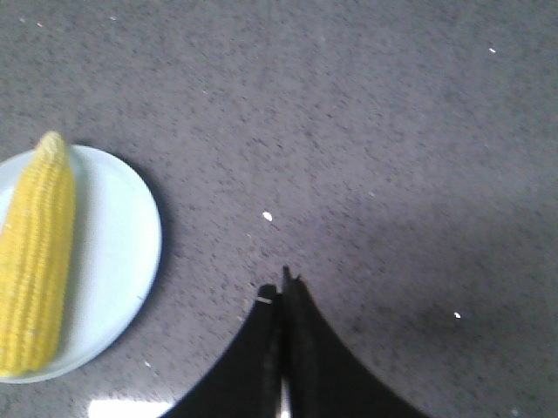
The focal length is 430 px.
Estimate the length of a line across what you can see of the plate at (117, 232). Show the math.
Actual size: about 15.6 cm
Edges: (63, 373), (127, 165)
Apparent size = sqrt((127 - 63)^2 + (373 - 165)^2) = 218 px
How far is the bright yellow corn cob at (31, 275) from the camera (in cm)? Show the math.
Actual size: about 17.7 cm
Edges: (21, 373), (47, 132)
Apparent size = sqrt((47 - 21)^2 + (373 - 132)^2) = 242 px
Depth = focal length * actual size / apparent size = 430 * 17.7 / 242 = 31.5 cm
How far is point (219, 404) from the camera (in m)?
0.06
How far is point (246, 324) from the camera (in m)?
0.09
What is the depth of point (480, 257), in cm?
31.4
